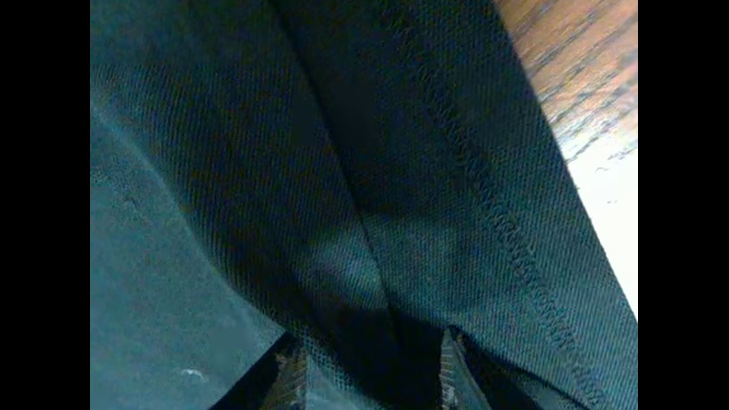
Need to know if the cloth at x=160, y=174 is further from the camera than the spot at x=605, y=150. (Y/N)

Y.

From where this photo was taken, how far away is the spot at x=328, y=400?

4.8 in.

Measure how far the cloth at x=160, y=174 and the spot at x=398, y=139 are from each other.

2.3 in.

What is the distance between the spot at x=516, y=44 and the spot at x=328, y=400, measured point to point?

4.2 in.

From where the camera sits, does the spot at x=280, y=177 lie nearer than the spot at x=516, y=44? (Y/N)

N.

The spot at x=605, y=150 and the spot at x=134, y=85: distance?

3.9 in.

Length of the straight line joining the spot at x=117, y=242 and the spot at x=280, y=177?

2.3 in.

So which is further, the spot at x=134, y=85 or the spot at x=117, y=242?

The spot at x=117, y=242.

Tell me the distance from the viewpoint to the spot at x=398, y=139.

3.4 in.

